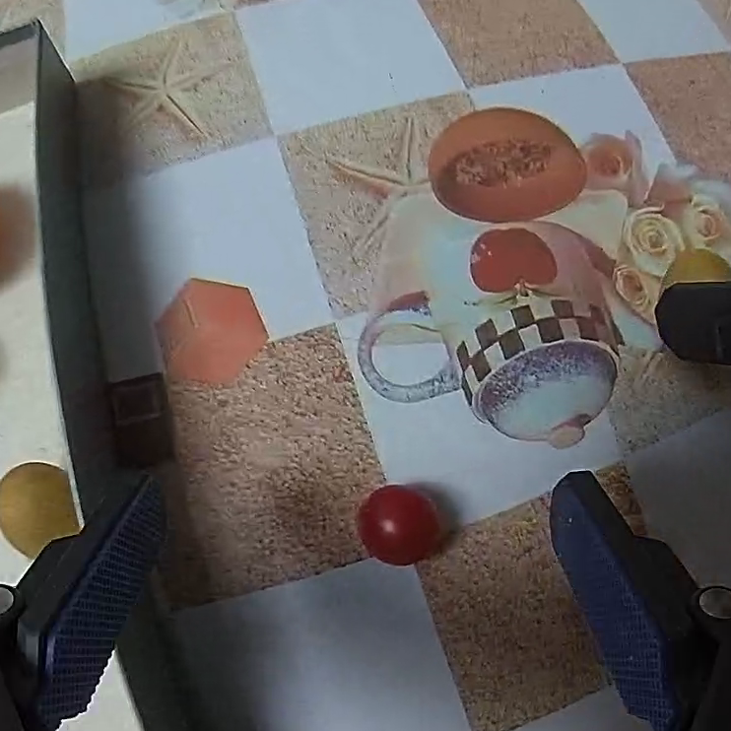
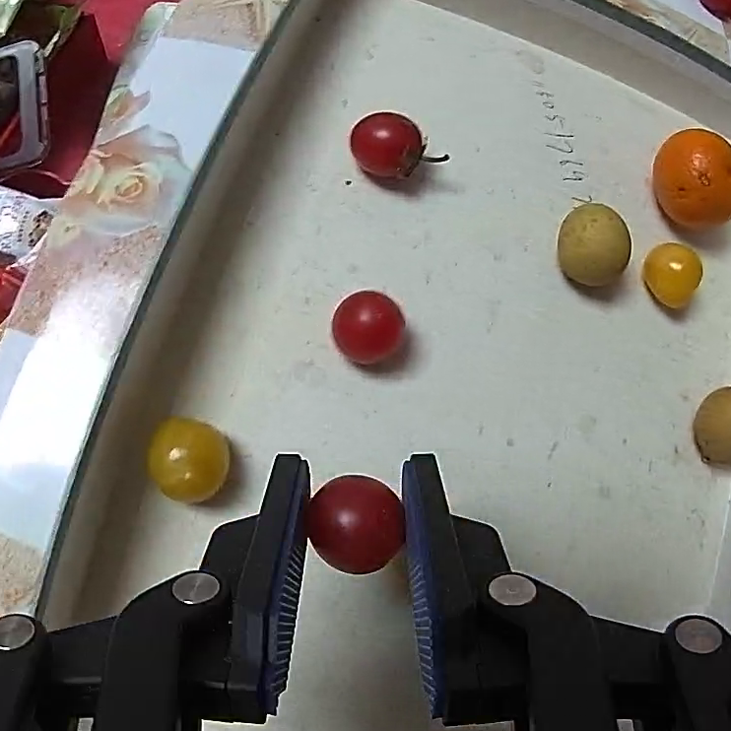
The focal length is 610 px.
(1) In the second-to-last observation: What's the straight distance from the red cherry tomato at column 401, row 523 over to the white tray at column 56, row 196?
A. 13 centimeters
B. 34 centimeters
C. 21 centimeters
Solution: A
